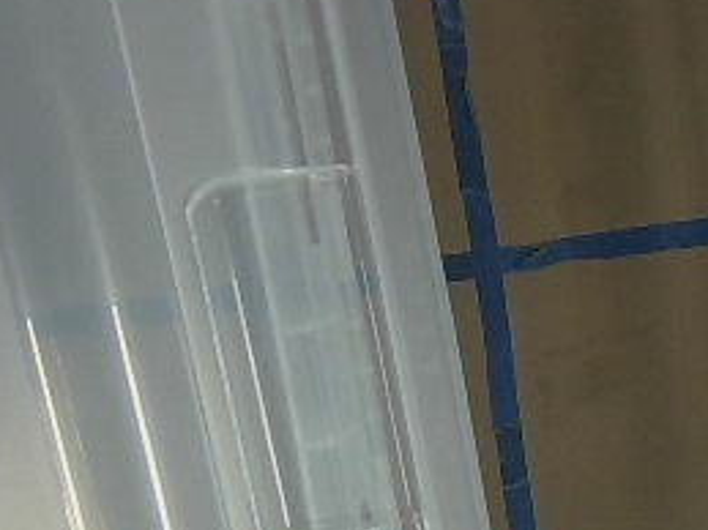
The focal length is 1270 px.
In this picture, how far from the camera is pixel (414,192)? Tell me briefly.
About 28.7 cm from the camera.
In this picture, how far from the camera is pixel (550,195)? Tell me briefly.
About 46.0 cm from the camera.
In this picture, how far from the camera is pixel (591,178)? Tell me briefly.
About 45.8 cm from the camera.
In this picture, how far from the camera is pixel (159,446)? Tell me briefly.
About 40.5 cm from the camera.
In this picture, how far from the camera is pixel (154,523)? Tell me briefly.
About 40.7 cm from the camera.
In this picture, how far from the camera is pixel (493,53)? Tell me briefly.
About 45.8 cm from the camera.
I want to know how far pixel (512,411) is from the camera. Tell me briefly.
The depth is 46.9 cm.
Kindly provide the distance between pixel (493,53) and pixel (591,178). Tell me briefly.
About 5.6 cm.
